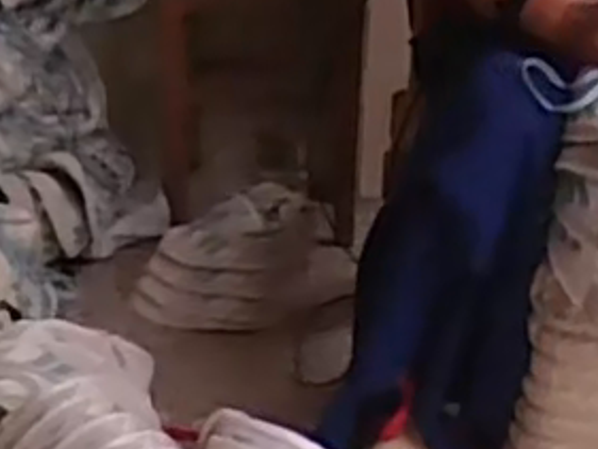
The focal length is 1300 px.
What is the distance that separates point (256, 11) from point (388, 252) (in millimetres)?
732

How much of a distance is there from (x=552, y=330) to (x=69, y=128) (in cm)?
95.9

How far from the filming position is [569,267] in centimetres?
122.3

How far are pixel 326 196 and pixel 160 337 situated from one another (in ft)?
1.32

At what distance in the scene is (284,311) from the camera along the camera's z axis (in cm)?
171.1

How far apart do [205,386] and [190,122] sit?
0.52 meters

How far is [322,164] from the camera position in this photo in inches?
77.61

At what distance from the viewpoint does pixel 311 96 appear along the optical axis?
195.5 cm

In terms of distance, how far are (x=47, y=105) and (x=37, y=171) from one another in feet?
0.49

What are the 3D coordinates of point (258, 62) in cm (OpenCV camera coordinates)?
(-6.0, -24.1, 194.8)

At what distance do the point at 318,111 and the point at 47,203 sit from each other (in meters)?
0.43

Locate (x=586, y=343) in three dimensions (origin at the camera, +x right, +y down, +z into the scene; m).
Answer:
(0.274, 0.114, 1.239)

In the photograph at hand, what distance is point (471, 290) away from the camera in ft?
4.14

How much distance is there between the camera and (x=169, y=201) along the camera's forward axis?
2.01m

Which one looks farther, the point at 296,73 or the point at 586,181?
the point at 296,73

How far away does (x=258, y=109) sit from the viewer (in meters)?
1.97

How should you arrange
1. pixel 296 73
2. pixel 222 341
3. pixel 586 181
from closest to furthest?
1. pixel 586 181
2. pixel 222 341
3. pixel 296 73

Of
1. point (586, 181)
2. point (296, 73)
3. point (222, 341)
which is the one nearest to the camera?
point (586, 181)

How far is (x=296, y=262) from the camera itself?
1698 millimetres

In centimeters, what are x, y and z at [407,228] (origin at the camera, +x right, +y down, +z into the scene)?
(10.5, 0.4, 125.7)

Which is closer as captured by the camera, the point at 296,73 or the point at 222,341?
the point at 222,341

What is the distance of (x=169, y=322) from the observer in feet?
5.76
